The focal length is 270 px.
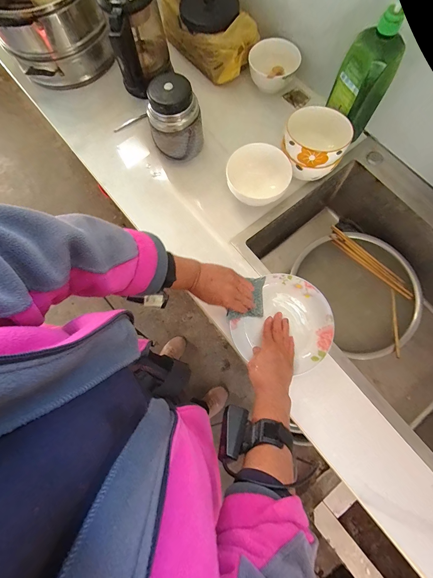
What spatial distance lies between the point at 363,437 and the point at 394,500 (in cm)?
10.9

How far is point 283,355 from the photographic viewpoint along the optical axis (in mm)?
476

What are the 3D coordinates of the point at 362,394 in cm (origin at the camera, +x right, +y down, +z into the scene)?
(28.3, 20.4, 52.6)

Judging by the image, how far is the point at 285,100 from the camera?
0.706 meters

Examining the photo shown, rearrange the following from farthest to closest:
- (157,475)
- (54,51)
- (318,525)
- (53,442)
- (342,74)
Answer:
(318,525), (54,51), (342,74), (157,475), (53,442)

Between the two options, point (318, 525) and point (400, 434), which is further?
point (318, 525)

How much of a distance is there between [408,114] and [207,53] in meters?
0.479

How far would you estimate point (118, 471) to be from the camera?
0.197 meters

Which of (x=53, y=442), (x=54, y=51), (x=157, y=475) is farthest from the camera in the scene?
(x=54, y=51)

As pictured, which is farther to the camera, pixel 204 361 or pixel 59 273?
pixel 204 361

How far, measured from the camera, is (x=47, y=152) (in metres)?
1.509

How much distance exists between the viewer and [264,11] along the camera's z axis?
0.677m

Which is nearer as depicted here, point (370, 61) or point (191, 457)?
point (191, 457)

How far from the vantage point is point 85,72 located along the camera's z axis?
0.701 meters

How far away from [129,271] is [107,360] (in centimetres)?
14.8

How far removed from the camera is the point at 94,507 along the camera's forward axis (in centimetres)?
17.2

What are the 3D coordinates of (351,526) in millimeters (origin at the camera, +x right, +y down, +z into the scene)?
(516, 908, 1041)

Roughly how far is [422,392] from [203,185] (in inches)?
29.87

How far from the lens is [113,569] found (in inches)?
5.51

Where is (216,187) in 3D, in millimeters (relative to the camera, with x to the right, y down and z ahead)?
(0, -238, 641)

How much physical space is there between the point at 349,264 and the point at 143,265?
844 millimetres

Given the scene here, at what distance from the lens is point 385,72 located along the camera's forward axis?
492mm

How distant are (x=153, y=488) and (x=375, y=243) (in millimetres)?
713
